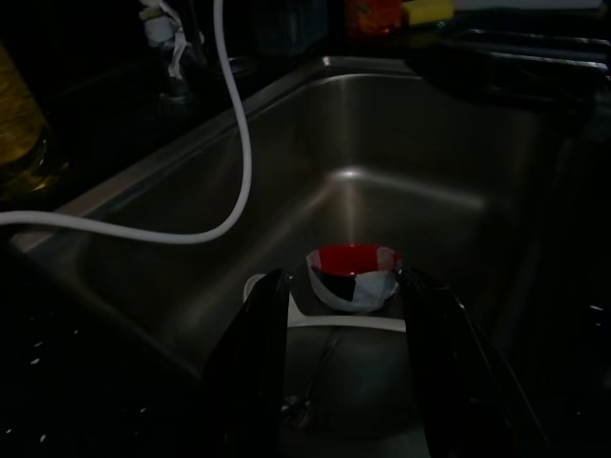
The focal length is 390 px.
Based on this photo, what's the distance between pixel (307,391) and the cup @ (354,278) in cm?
13.1 cm.
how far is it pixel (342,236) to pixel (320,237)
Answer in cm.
3.5 cm.
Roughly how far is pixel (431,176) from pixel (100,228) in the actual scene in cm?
46.5 cm.
